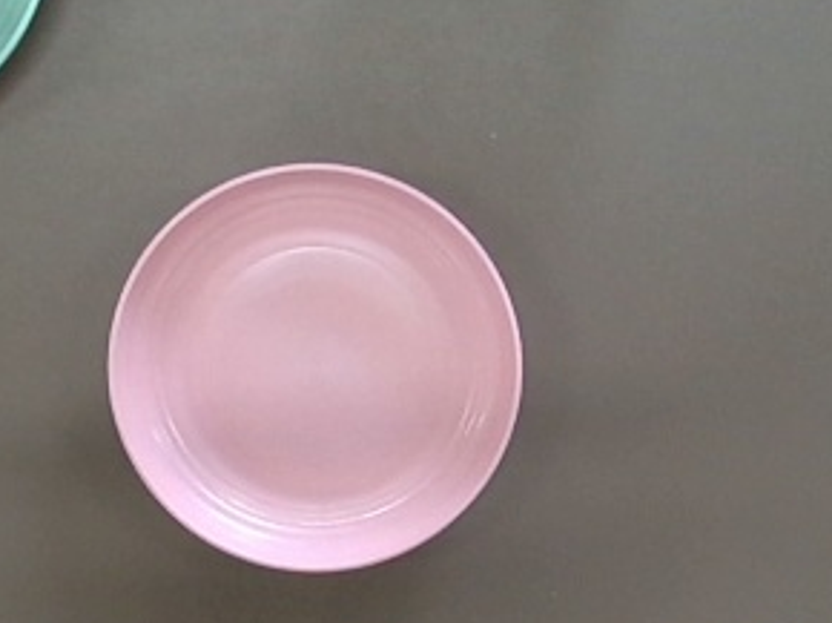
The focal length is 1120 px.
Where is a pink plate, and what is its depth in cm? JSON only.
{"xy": [317, 354], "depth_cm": 55.1}
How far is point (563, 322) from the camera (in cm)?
55.1
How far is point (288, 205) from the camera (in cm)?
52.8
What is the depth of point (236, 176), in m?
0.54
